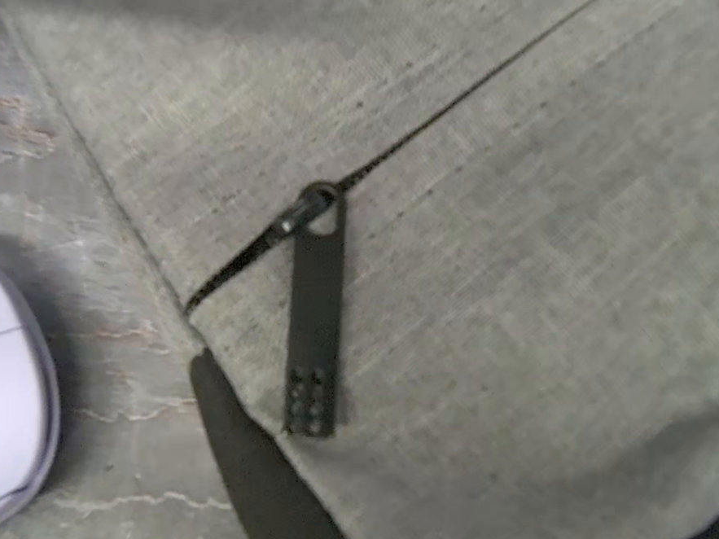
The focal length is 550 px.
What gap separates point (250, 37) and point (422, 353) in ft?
0.21

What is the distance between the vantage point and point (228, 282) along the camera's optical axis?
102 mm

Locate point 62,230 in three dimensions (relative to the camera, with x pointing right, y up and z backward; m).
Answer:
(-0.071, 0.009, -0.122)

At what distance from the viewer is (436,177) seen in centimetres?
10.2

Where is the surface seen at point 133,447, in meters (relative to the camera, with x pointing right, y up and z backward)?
(-0.050, -0.036, -0.112)

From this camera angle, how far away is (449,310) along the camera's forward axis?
0.322ft

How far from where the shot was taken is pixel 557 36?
0.11 metres

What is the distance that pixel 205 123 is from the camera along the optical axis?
0.11 meters

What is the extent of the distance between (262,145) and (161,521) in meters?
0.07

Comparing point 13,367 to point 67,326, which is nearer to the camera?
point 13,367

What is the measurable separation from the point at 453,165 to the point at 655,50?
0.04 m

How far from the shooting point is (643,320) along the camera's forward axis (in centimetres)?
9.9

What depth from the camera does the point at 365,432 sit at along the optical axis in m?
0.10

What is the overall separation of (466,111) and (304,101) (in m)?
0.03

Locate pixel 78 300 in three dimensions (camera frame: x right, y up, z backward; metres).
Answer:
(-0.065, -0.006, -0.118)

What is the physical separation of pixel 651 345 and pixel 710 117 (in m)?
0.04

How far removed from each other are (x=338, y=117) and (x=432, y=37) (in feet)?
0.07

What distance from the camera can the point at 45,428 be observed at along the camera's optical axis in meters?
0.10

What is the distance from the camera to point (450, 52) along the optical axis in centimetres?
10.8
